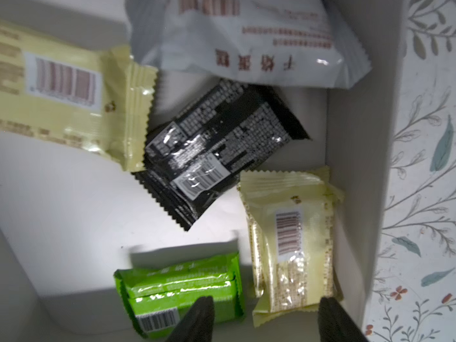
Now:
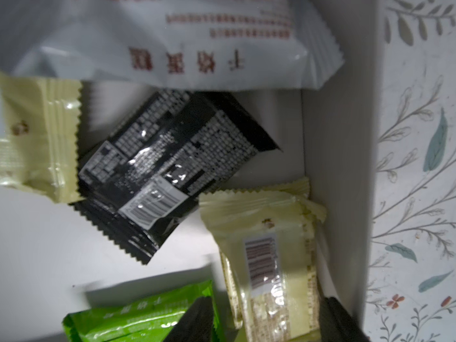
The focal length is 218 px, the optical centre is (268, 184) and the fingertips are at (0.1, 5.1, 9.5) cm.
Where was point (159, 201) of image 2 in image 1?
[206, 175]
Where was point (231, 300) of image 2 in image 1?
[255, 270]
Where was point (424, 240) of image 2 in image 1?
[428, 236]
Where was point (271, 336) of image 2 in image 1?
[290, 300]
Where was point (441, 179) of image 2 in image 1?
[446, 179]
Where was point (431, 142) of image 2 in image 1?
[438, 145]
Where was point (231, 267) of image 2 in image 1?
[261, 236]
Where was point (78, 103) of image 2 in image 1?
[153, 90]
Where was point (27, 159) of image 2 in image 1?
[111, 131]
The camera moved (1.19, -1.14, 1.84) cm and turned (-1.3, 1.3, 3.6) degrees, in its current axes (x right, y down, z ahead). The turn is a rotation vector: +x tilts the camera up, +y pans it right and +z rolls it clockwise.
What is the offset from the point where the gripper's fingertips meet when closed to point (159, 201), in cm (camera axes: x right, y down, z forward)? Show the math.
Same point in image 1: (206, 175)
Lens distortion: small
With the camera's turn undone = (206, 175) rotated by (1.3, -1.3, -3.6) degrees = (200, 174)
Parallax in x = 200 - 159 = 41 px
Pixels from centre = 200 - 268 = -68 px
Depth = (focal length * move right - pixels from centre * move ahead) / parallax = (218 * 1.19 - (-68) * 1.84) / 41 = (259.42 - (-125.12)) / 41 = 384.54 / 41 = 9.4 cm
Right of the camera = (x - centre x) * depth / focal length = (159 - 268) * 9.4 / 218 = -4.7 cm
Down from the camera = (y - centre y) * depth / focal length = (201 - 184) * 9.4 / 218 = 0.7 cm
From the fingertips = (right, down, depth) - fingertips = (-4.7, 0.7, 9.4) - (0.1, 5.1, 9.5) = (-4.8, -4.4, -0.1) cm
If I closed now, would that point be between the fingertips? no
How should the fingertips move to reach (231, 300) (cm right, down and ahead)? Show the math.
Same point in image 1: (255, 270)
Lens distortion: small
With the camera's turn undone = (255, 270) rotated by (1.3, -1.3, -3.6) degrees = (255, 265)
Parallax in y = 265 - 300 = -35 px
Pixels from centre = 265 - 184 = 81 px
Depth = (focal length * move down - pixels from centre * move ahead) / parallax = (218 * (-1.14) - 81 * 1.84) / (-35) = (-248.52 - 149.04) / (-35) = -397.56 / (-35) = 11.4 cm
Right of the camera ≈ -2.0 cm
Down from the camera ≈ 5.7 cm
From the fingertips = (right, down, depth) - fingertips = (-2.0, 5.7, 11.4) - (0.1, 5.1, 9.5) = (-2.1, 0.6, 1.9) cm
If I closed now, would that point be between the fingertips? maybe
